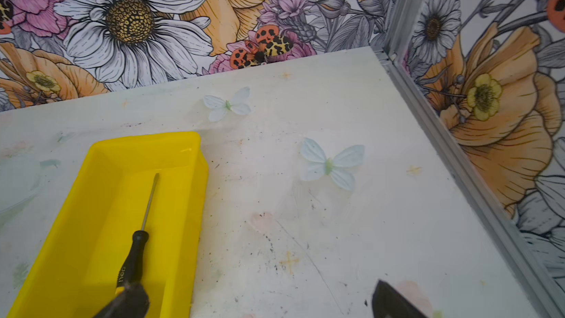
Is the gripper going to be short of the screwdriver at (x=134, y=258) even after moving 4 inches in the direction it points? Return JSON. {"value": true}
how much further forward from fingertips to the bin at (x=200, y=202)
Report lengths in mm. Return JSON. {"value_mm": 214}
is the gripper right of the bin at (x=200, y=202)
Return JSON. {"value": true}
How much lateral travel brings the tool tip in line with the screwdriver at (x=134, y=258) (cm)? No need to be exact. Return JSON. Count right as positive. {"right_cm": -16}
